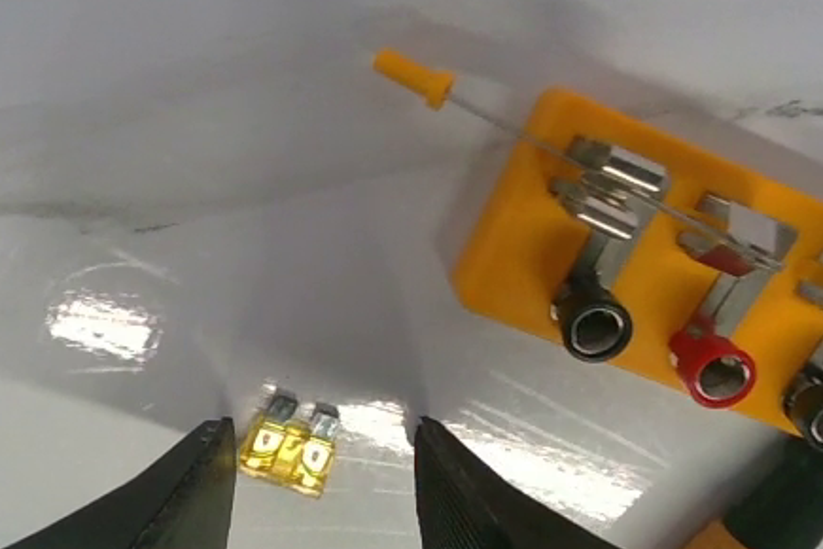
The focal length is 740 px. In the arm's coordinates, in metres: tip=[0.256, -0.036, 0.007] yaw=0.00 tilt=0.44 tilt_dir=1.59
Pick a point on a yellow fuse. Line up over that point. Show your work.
Yellow fuse: pixel (292, 445)
Spot straight below the gripper: (292, 425)
Error right in the picture: about 0.000 m
Error up in the picture: about -0.005 m
Picture right, in the arm's axes = (cos(yaw), sin(yaw)) = (cos(0.00), sin(0.00)) = (1.000, 0.000)
Picture up, in the arm's axes = (-sin(yaw), cos(yaw)) = (0.000, 1.000)
Move = error right * picture right + error up * picture up = 0.000 * (1.000, 0.000) + (-0.005) * (0.000, 1.000) = (0.000, -0.005) m
New position = tip + move = (0.256, -0.036) + (0.000, -0.005) = (0.256, -0.041) m
Length of the move = sqrt(0.000^2 + (-0.005)^2) = 0.005 m
Lined up already (within 0.02 m)? 0.005 < 0.02, so yes
